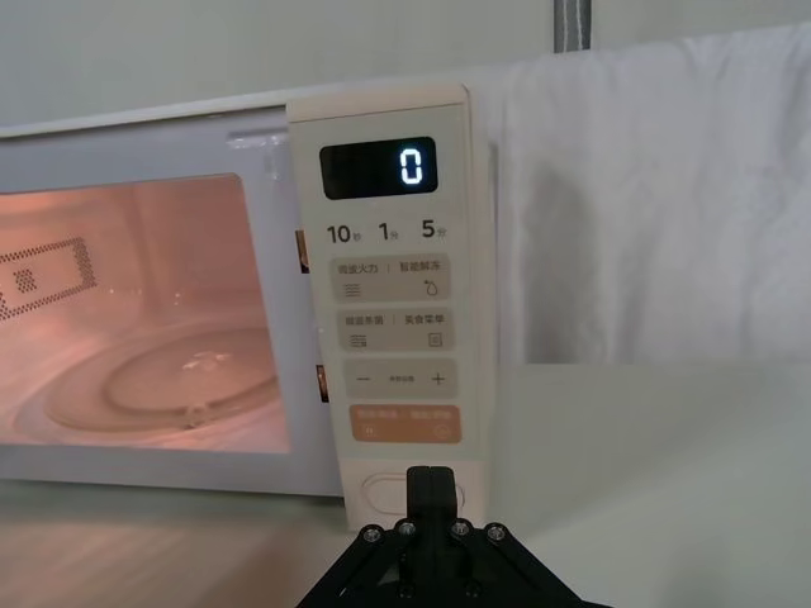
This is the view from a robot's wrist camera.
Give the pixel coordinates of the orange key. Answer: (407,422)
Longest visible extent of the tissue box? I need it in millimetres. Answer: tissue box not visible
Give a pixel on a button, and its distance along the optical axis in millimetres. Answer: (388,492), 277 millimeters
